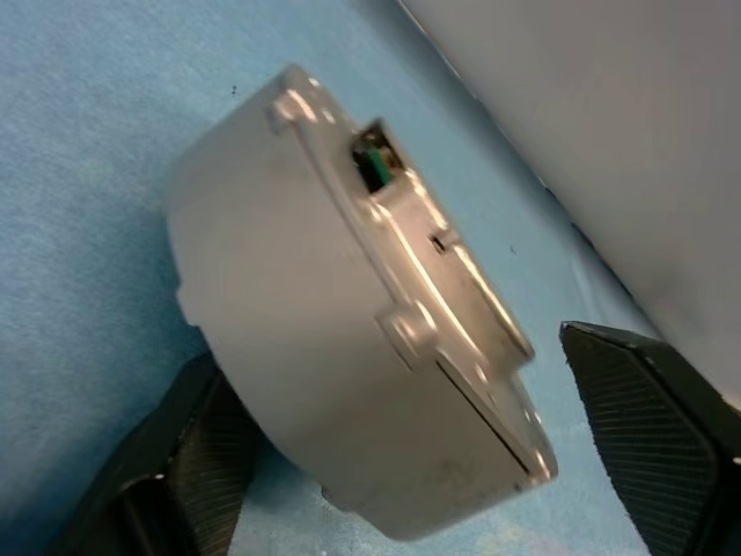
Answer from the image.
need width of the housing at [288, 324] 46 mm
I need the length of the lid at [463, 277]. 85 mm
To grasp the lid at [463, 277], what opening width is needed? 46 mm
